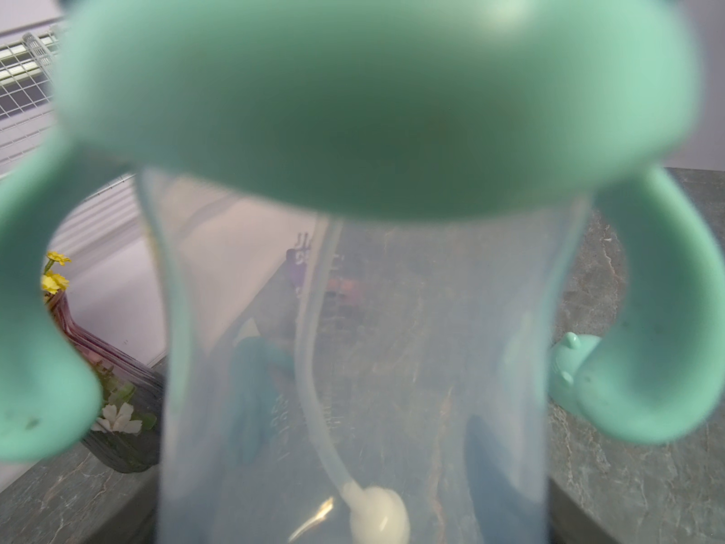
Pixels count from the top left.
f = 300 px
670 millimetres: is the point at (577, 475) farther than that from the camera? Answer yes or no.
no
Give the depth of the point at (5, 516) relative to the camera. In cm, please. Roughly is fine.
The depth is 34 centimetres.
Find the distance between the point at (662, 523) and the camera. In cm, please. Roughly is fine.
Somewhere near 24 centimetres.
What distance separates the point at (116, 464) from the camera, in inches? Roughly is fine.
It's 13 inches away.
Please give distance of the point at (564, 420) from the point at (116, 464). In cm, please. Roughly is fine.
roughly 48 centimetres
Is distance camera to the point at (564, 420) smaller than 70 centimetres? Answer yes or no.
yes
